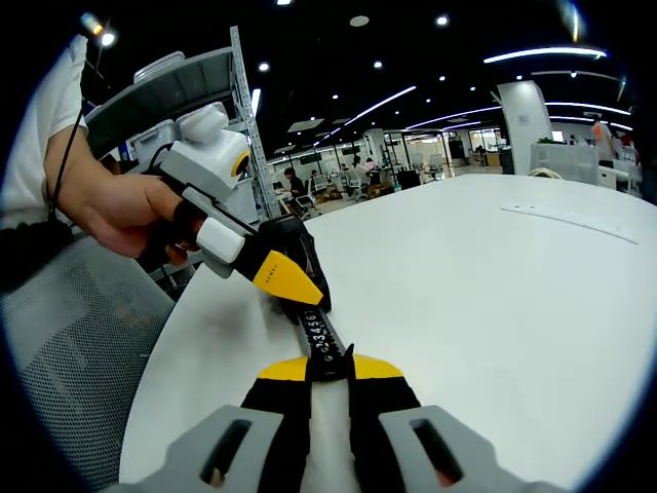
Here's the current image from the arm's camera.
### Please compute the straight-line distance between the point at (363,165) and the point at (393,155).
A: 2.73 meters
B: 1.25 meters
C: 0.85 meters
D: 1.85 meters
C

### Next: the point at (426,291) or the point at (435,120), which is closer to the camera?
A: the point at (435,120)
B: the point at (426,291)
B

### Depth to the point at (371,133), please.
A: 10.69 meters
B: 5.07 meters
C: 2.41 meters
B

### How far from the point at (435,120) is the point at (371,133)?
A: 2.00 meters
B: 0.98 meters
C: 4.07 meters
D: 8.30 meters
A

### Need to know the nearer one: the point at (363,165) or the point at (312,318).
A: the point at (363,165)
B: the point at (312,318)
B

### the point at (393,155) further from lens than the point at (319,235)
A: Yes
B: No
A

